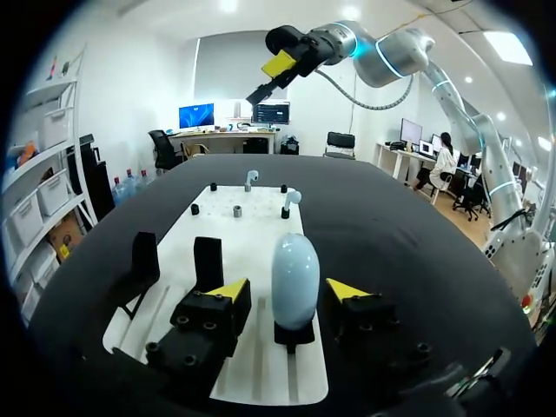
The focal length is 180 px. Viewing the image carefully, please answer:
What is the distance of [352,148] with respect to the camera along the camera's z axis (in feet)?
6.116

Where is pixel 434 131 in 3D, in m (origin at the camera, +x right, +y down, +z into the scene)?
(2.612, -1.419, 2.194)

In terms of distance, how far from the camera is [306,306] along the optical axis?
3.13 inches

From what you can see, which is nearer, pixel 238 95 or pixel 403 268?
pixel 403 268

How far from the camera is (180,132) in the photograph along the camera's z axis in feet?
7.223

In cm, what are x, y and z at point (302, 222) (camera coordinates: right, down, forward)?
(2.1, 1.4, 23.7)

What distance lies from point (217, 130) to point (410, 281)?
7.689ft

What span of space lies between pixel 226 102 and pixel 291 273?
2.953 m

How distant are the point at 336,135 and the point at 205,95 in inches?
83.20

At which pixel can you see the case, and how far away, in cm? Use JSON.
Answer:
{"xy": [294, 276], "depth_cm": 8.0}

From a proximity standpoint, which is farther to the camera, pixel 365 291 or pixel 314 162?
pixel 314 162

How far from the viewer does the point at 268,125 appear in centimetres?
224.8

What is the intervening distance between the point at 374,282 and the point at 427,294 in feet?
0.207

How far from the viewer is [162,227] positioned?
204 mm

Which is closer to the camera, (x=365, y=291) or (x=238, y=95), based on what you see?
(x=365, y=291)

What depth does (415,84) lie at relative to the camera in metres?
1.834

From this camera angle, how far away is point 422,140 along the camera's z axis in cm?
204.2

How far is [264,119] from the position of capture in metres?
2.195
